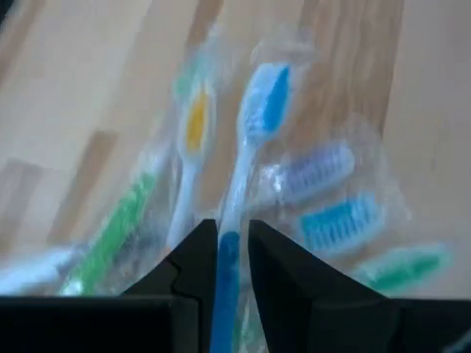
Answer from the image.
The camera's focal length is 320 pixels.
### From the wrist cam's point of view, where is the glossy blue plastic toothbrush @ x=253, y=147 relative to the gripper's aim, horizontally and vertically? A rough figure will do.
1 centimetre right / 2 centimetres up.

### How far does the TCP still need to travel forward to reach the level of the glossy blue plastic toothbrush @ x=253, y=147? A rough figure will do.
4 centimetres.

